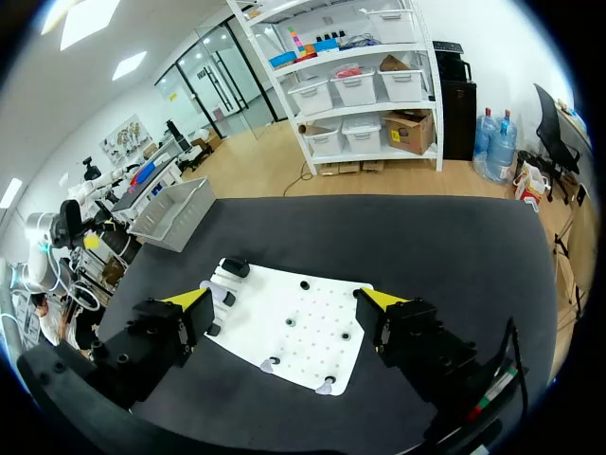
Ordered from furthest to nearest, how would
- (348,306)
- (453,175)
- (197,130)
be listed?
1. (197,130)
2. (453,175)
3. (348,306)

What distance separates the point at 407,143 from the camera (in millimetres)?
1271

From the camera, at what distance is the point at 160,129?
3548mm

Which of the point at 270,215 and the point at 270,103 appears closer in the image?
the point at 270,215

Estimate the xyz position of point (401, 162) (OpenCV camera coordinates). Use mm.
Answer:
(967, -517, 1528)

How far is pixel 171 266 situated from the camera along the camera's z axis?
46.6cm

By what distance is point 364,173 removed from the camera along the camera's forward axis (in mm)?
1619

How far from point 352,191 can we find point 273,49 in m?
1.520

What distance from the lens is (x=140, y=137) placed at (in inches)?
125.76

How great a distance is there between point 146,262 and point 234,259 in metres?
0.439

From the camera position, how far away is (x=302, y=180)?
1.880 meters

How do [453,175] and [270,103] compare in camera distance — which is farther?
[270,103]

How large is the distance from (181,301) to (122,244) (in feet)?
6.233

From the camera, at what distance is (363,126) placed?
4.459ft

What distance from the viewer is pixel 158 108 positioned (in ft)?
11.066

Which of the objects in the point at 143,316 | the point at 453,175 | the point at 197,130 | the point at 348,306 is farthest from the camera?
the point at 197,130

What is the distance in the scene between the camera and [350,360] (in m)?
0.192

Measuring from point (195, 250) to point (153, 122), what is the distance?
4.719m

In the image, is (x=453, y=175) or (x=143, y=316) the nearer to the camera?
(x=143, y=316)

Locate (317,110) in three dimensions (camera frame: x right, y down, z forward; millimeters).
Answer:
(195, -823, 1322)

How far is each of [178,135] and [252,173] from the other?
2.380 meters

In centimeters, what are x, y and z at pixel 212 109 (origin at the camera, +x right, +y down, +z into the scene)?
(-170.1, -241.2, 360.7)

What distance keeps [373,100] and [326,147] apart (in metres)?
0.610
